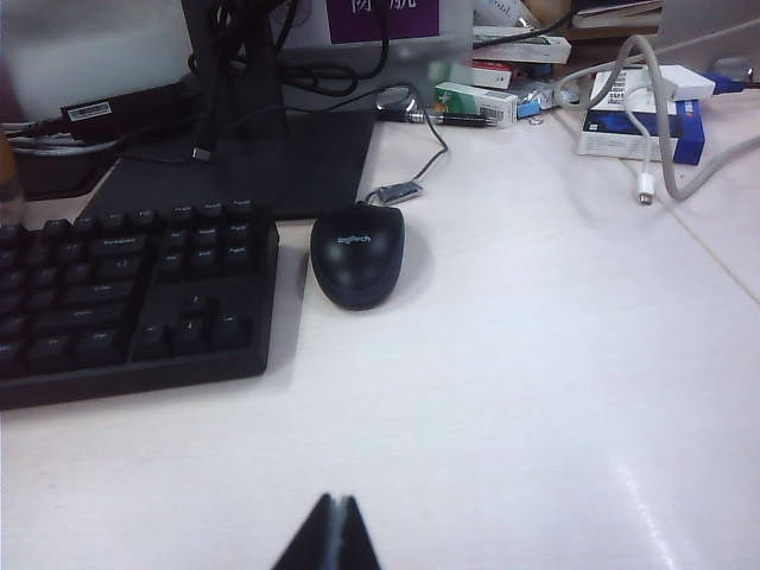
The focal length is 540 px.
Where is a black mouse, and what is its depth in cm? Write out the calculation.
Location: (358, 240)
Opposite edges: (310, 249), (401, 262)
Span in pixels = sqrt((401 - 310)^2 + (262 - 249)^2) = 92 px
True span: about 5.7 cm
Depth = focal length * true span / span in pixels = 540 * 5.7 / 92 = 33.5 cm
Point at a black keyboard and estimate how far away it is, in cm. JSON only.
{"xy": [135, 302], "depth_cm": 29.9}
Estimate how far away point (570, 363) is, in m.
0.280
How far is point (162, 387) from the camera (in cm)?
28.1
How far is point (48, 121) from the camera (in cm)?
56.1
